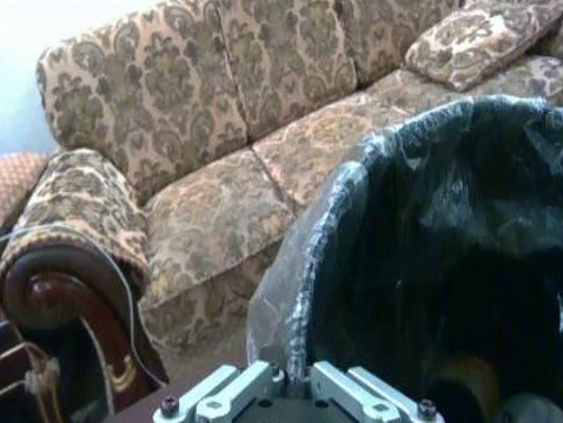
Q: Say how far the surface at x=191, y=211 is from the surface at x=375, y=88. Reply in plain English.
A: Best guess: 0.93m.
Q: Could you estimate how far the surface at x=375, y=88 is from the camera? Reply in plain English.
A: 1.74m.
Q: Which is the more distant of the surface at x=191, y=211 and the surface at x=338, y=38? Reply in plain English.
A: That would be the surface at x=338, y=38.
Q: camera-to-surface at x=173, y=157 minus camera-to-surface at x=83, y=398? Reply in plain English.
A: The surface at x=173, y=157 is 0.32m farther back.
